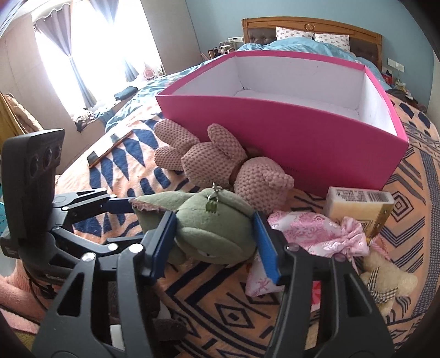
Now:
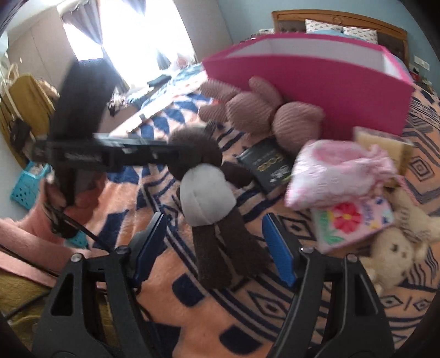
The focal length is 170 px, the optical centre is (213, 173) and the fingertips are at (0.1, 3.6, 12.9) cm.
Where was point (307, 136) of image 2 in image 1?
[273, 205]
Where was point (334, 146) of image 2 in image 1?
[303, 225]
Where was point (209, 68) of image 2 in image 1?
[164, 106]
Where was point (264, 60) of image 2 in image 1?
[225, 103]
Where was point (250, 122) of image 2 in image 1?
[208, 181]
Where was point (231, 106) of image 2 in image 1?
[187, 163]
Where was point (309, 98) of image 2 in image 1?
[277, 149]
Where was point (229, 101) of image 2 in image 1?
[184, 155]
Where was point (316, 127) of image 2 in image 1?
[283, 196]
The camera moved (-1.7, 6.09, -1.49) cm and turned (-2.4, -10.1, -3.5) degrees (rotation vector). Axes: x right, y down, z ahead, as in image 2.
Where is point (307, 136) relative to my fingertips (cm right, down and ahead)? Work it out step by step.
Same point in image 1: (273, 205)
Lens distortion: too large to triangulate
Estimated depth ≈ 13.9 cm
Right of the camera ≈ 8.8 cm
Down from the camera ≈ -3.5 cm
Offset = (right, down, depth) - fingertips = (8.8, -3.5, 13.9) - (0.1, 3.6, 12.9) = (8.7, -7.1, 1.0) cm
Between the fingers? no
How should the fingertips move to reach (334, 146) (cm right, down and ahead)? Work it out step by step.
Same point in image 1: (303, 225)
Lens distortion: too large to triangulate
Estimated depth ≈ 11.3 cm
Right of the camera ≈ 10.0 cm
Down from the camera ≈ -2.2 cm
Offset = (right, down, depth) - fingertips = (10.0, -2.2, 11.3) - (0.1, 3.6, 12.9) = (9.9, -5.8, -1.6) cm
Between the fingers? no
